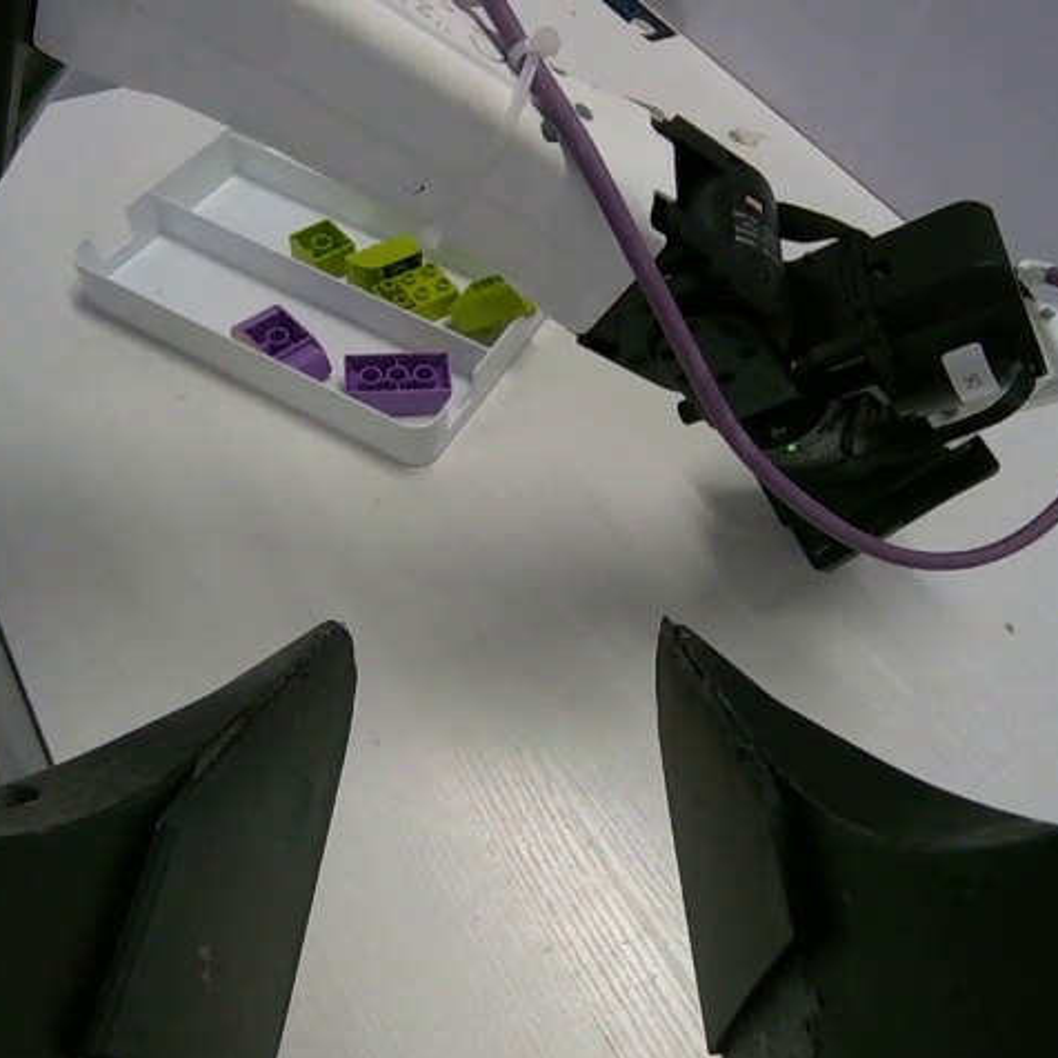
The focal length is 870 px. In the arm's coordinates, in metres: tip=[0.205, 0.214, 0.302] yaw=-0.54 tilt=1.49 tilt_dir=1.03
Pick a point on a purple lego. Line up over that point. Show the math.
Purple lego: pixel (270, 332)
Where the gripper would land: (449, 947)
Error right in the picture ≈ -0.135 m
Error up in the picture ≈ 0.339 m
Picture right, in the arm's axes = (cos(yaw), sin(yaw)) = (cos(-0.54), sin(-0.54)) = (0.858, -0.514)
Picture up, in the arm's axes = (-sin(yaw), cos(yaw)) = (0.514, 0.858)
Move = error right * picture right + error up * picture up = -0.135 * (0.858, -0.514) + 0.339 * (0.514, 0.858) = (0.058, 0.360) m
Goal = tip + move = (0.205, 0.214) + (0.058, 0.360) = (0.263, 0.574) m
Length of the move = sqrt(0.058^2 + 0.360^2) = 0.365 m
Lined up already (within 0.02 m)? 0.365 >= 0.02, so no
